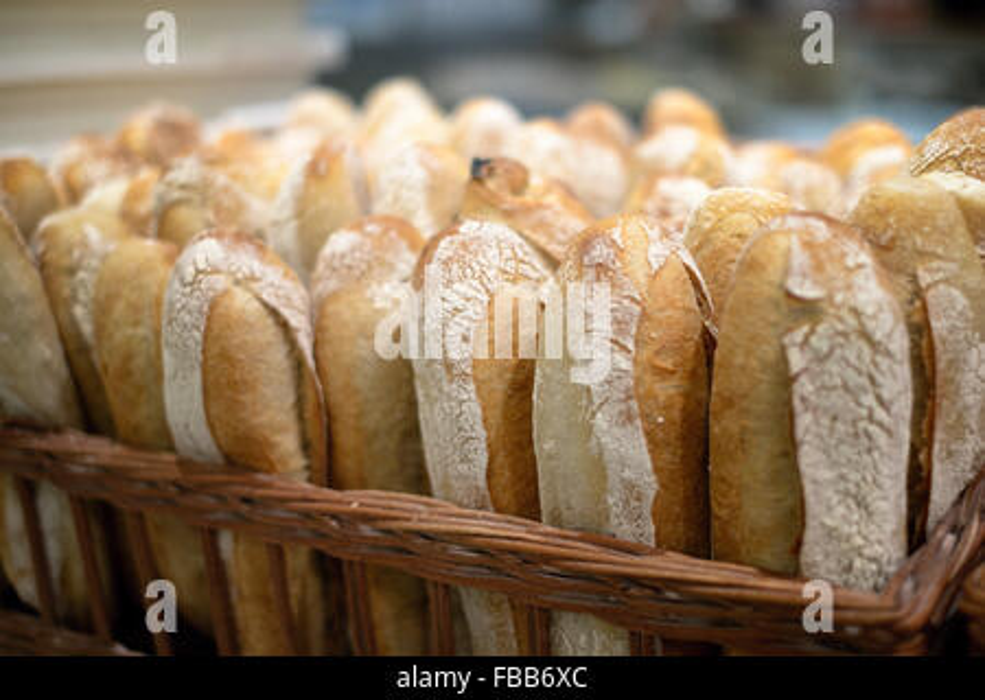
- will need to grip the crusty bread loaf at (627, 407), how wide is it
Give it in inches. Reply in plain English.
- Width-wise, the crusty bread loaf at (627, 407) comes in at 3.0 in.
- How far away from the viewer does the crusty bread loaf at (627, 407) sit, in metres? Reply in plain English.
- The camera is separated from the crusty bread loaf at (627, 407) by 0.551 m.
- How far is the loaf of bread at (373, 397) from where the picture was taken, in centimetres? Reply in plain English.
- The estimated depth of the loaf of bread at (373, 397) from the camera is 63.3 cm.
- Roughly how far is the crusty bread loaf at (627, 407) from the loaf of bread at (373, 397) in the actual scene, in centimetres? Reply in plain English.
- The distance separating the crusty bread loaf at (627, 407) and the loaf of bread at (373, 397) is roughly 14.3 cm.
